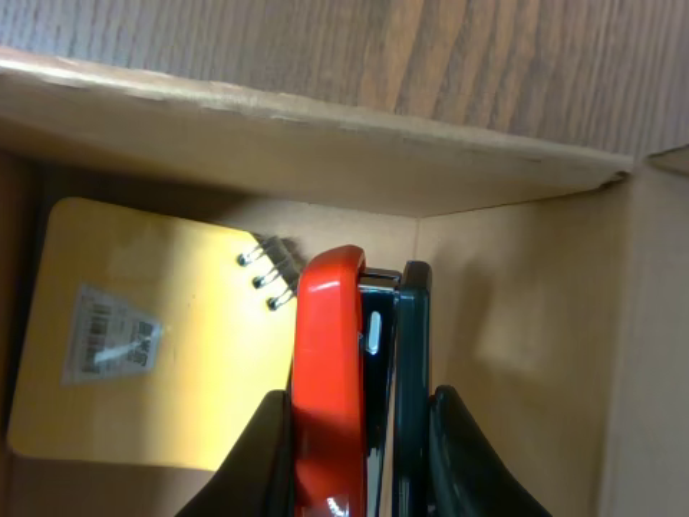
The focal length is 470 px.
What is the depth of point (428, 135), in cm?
6.9
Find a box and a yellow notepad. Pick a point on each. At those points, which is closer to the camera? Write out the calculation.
Box: at (623, 331), depth ~ 8.7 cm
Yellow notepad: at (158, 349), depth ~ 14.8 cm
Compare the depths: 8.7 < 14.8
Closer to the camera: box
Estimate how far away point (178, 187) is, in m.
0.156
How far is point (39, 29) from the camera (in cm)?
14.7
